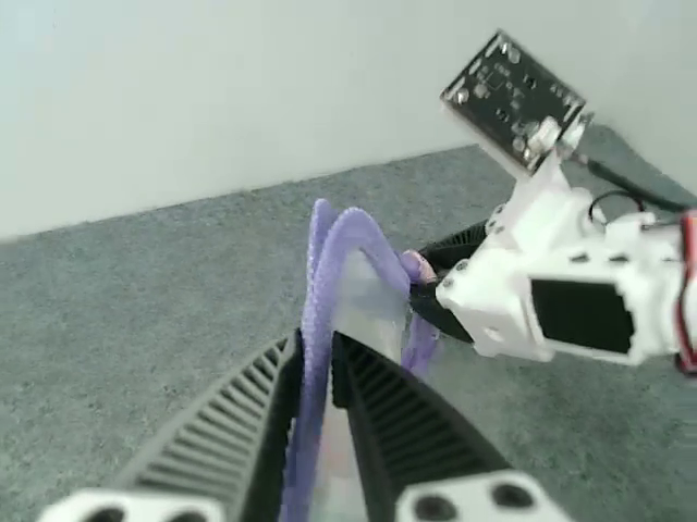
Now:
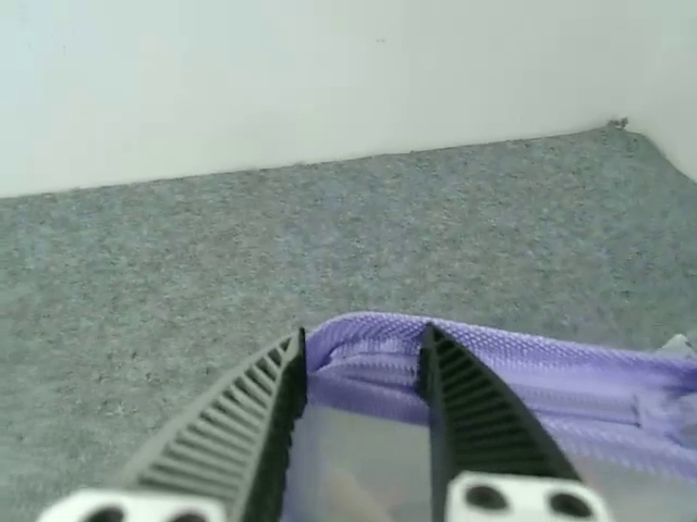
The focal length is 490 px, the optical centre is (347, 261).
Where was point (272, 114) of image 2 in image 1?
[259, 139]
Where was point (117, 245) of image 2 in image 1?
[128, 272]
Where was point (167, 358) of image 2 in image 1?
[181, 370]
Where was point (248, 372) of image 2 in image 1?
on the gripper
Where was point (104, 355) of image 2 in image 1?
[126, 371]
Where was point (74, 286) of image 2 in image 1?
[94, 312]
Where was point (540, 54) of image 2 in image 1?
hidden
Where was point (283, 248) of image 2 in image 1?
[277, 263]
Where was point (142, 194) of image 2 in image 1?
[146, 222]
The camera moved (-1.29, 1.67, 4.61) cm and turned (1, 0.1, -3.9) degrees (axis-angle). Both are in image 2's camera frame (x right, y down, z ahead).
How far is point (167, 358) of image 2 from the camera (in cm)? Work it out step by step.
Same point in image 1: (181, 370)
Lens distortion: small
Corrected for the turn = (181, 370) rotated by (-1, -0.1, 3.9) degrees = (172, 367)
Parallax in y = 367 - 358 = 9 px, too small to triangulate
Estimated depth ~ 33.3 cm
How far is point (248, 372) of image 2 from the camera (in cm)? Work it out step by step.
Same point in image 1: it moves with the camera, so can't triangulate
Estimated depth ~ 10.6 cm
